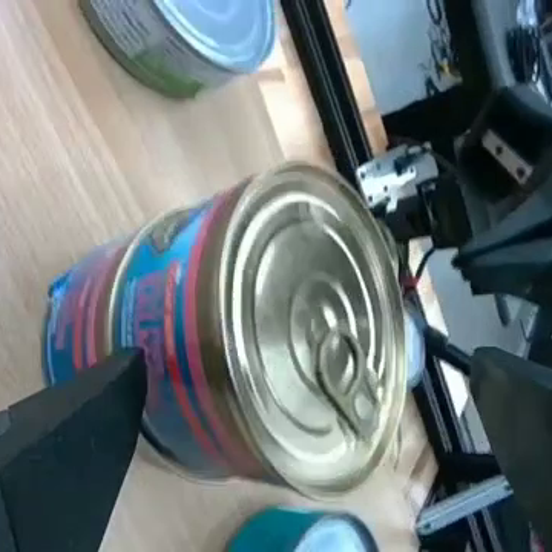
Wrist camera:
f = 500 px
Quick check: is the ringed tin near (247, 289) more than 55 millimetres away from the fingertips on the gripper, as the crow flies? No
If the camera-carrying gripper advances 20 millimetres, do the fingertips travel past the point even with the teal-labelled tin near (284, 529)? No
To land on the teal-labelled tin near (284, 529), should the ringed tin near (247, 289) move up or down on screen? down
